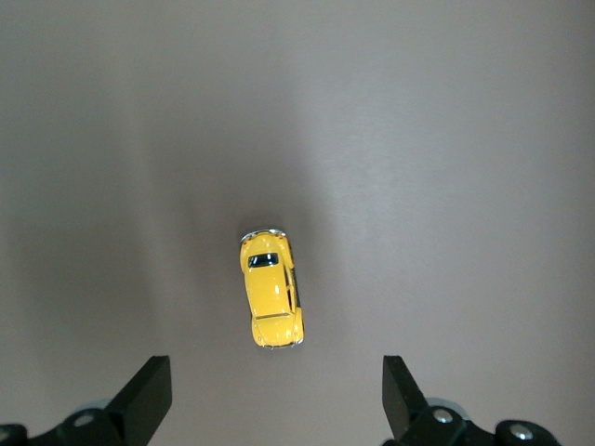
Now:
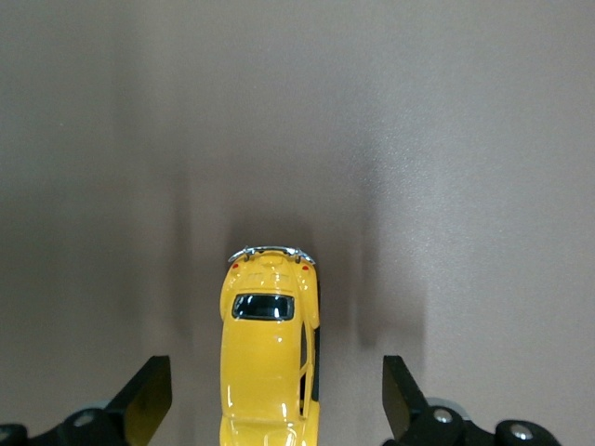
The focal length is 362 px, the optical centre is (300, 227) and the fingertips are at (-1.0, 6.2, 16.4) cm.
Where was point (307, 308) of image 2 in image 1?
[285, 258]
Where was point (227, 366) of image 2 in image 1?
[249, 293]
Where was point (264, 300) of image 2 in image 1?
[263, 257]
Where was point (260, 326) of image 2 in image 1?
[263, 270]
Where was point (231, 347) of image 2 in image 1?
[250, 283]
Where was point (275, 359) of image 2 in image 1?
[273, 285]
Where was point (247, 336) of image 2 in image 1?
[257, 276]
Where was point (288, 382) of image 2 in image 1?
[281, 294]
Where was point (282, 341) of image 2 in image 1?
[275, 276]
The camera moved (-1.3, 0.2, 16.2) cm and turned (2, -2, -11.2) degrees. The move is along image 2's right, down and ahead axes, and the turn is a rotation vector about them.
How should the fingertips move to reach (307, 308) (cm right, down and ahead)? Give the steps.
Match in image 1: (285, 258)
Lens distortion: small
With the camera's turn undone = (285, 258) rotated by (-2, 2, 11.2) degrees = (291, 268)
Parallax in y = 268 - 308 = -40 px
Pixels from centre = 268 - 227 = 41 px
Depth = (focal length * move down - pixels from centre * move ahead) / parallax = (362 * 0.2 - 41 * 16.2) / (-40) = (72.4 - 664.2) / (-40) = -591.8 / (-40) = 14.8 cm
Right of the camera = (x - centre x) * depth / focal length = (307 - 300) * 14.8 / 362 = 0.3 cm
Down from the camera = (y - centre y) * depth / focal length = (308 - 227) * 14.8 / 362 = 3.3 cm
Offset = (right, down, depth) - fingertips = (0.3, 3.3, 14.8) - (-1.0, 6.2, 16.4) = (1.3, -2.9, -1.6) cm
Between the fingers? no
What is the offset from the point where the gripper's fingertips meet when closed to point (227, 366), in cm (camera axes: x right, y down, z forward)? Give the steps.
Match in image 1: (249, 293)
Lens distortion: small
With the camera's turn undone = (249, 293) rotated by (-2, 2, 11.2) degrees = (248, 296)
Parallax in y = 296 - 366 = -70 px
Pixels from centre = 296 - 227 = 69 px
Depth = (focal length * move down - pixels from centre * move ahead) / parallax = (362 * 0.2 - 69 * 16.2) / (-70) = (72.4 - 1117.8) / (-70) = -1045.4 / (-70) = 14.9 cm
Right of the camera = (x - centre x) * depth / focal length = (227 - 300) * 14.9 / 362 = -3.0 cm
Down from the camera = (y - centre y) * depth / focal length = (366 - 227) * 14.9 / 362 = 5.7 cm
Offset = (right, down, depth) - fingertips = (-3.0, 5.7, 14.9) - (-1.0, 6.2, 16.4) = (-2.0, -0.5, -1.5) cm
Between the fingers? maybe
